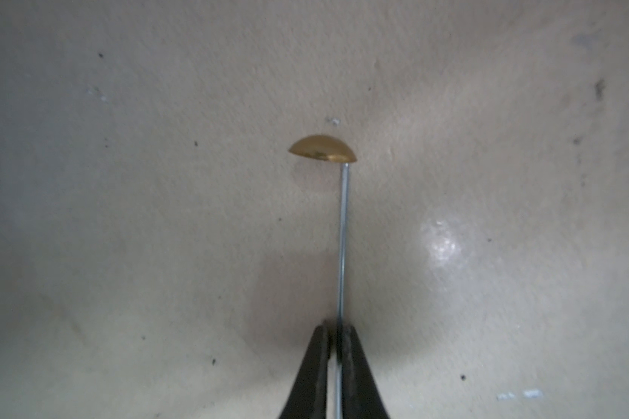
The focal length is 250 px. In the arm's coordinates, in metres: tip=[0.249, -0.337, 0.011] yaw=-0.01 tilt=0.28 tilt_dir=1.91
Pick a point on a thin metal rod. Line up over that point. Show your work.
Thin metal rod: pixel (346, 166)
Going straight down, the gripper lands at: (333, 341)
Gap right in the picture ≈ 0.004 m
Gap up in the picture ≈ 0.062 m
Picture right, in the arm's axes = (cos(yaw), sin(yaw)) = (cos(-0.01), sin(-0.01)) = (1.000, -0.010)
Picture up, in the arm's axes = (-sin(yaw), cos(yaw)) = (0.010, 1.000)
Move = gap right × picture right + gap up × picture up = 0.004 × (1.000, -0.010) + 0.062 × (0.010, 1.000) = (0.005, 0.062) m
Target = tip + move = (0.249, -0.337) + (0.005, 0.062) = (0.254, -0.275) m
Distance to move = √(0.005² + 0.062²) = 0.062 m
Lined up to begin with (within 0.02 m)? 0.062 ≥ 0.02, so no
